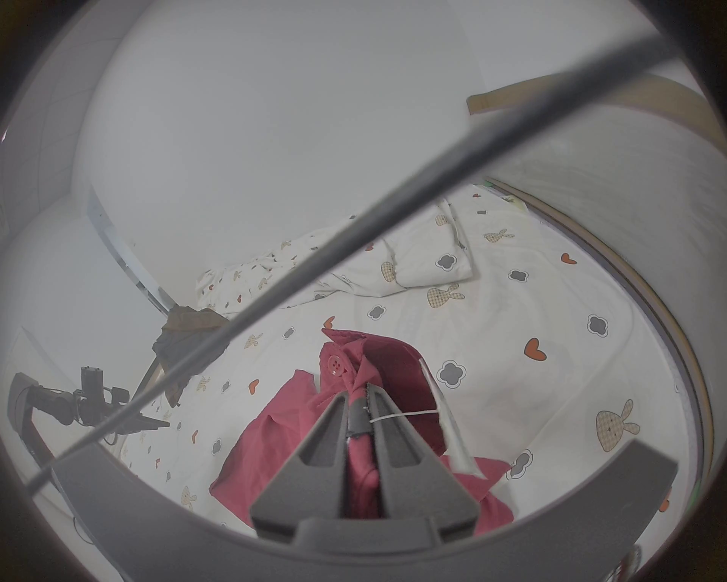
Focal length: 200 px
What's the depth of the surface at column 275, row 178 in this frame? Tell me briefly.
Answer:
The range from the camera to the surface at column 275, row 178 is 35.4 in.
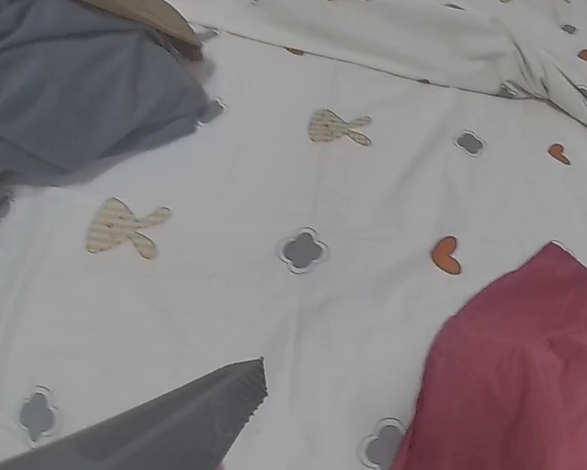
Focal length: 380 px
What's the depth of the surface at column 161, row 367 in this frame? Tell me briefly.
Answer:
The range from the camera to the surface at column 161, row 367 is 12.7 in.
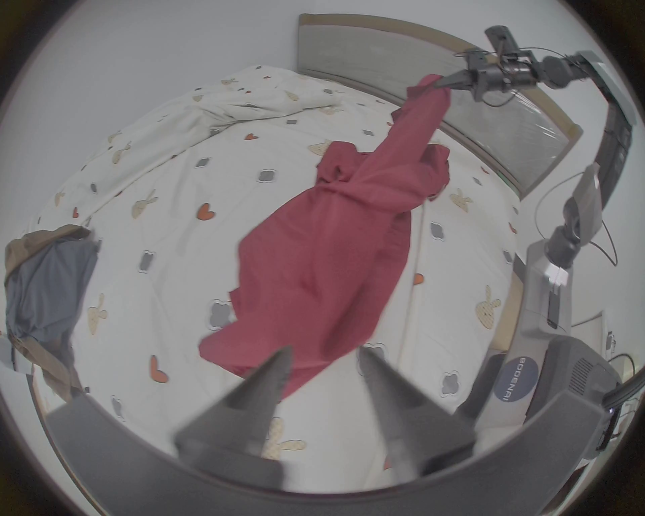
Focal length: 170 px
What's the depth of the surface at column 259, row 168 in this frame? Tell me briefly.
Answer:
The range from the camera to the surface at column 259, row 168 is 13.3 in.
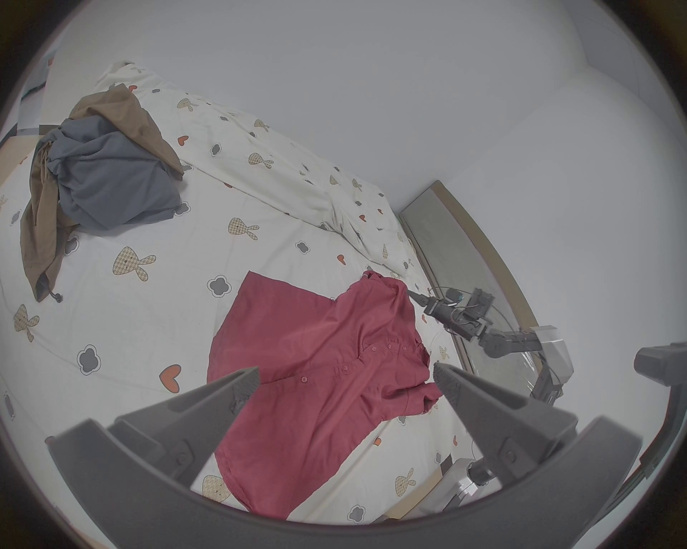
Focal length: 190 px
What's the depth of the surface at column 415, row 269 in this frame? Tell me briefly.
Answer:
The range from the camera to the surface at column 415, row 269 is 40.7 in.
